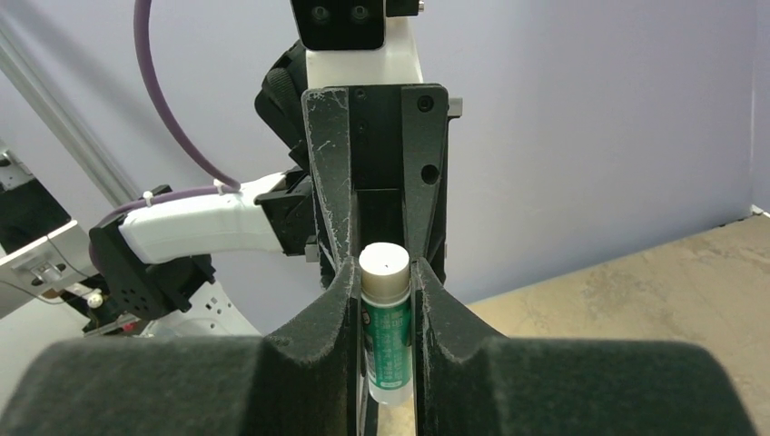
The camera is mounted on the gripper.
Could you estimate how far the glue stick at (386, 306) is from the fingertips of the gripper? 1.2cm.
